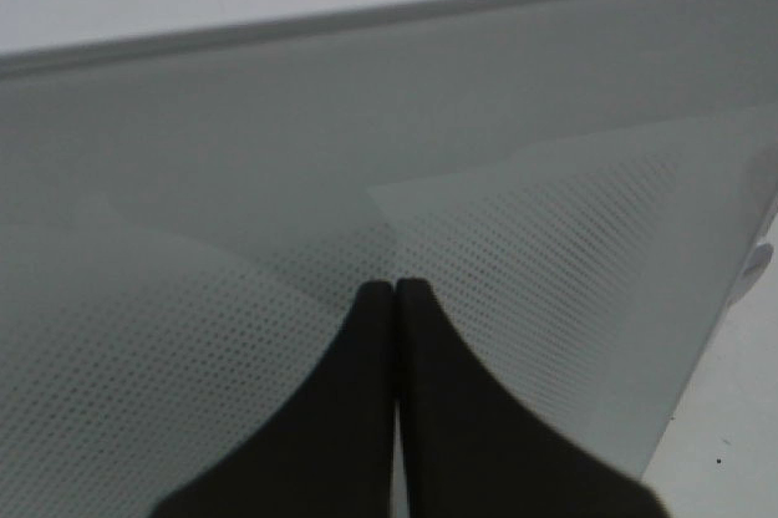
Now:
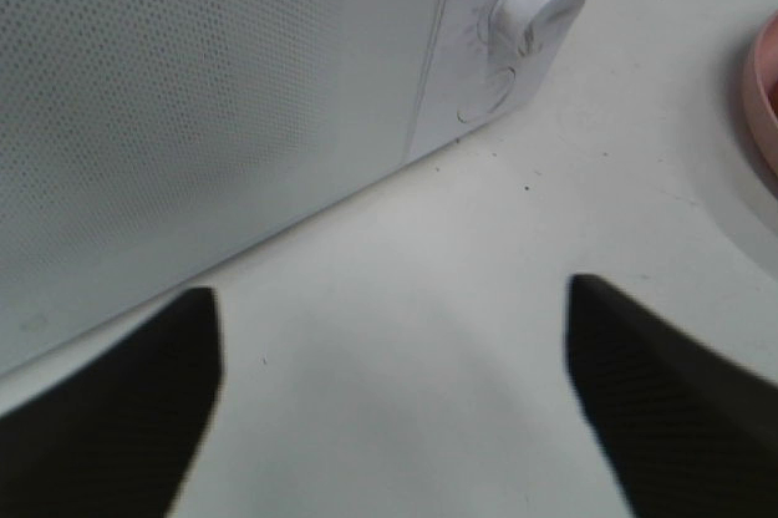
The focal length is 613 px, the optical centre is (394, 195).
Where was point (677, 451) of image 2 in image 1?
on the gripper
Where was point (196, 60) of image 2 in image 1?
hidden
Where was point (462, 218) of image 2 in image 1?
hidden
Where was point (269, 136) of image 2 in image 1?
hidden
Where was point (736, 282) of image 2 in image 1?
out of view
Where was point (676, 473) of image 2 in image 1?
on the gripper
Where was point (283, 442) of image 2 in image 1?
out of view
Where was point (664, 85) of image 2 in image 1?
out of view
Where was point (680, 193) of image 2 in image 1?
out of view
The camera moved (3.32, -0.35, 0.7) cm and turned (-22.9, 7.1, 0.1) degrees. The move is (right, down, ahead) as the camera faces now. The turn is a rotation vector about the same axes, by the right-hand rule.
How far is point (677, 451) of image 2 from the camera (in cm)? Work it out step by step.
Match in image 1: it moves with the camera, so can't triangulate
Depth by eye ≈ 8.6 cm
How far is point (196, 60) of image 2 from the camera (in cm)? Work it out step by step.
Match in image 1: hidden, so can't triangulate
Depth by eye ≈ 17.7 cm
